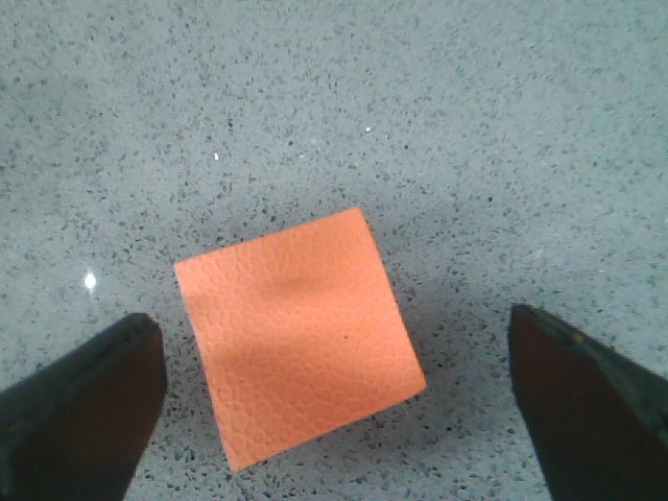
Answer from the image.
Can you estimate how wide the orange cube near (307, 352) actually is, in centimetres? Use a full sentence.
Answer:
The orange cube near (307, 352) has a width of 5.7 cm.
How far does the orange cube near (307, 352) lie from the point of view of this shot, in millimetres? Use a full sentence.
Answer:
The depth of the orange cube near (307, 352) is 144 mm.
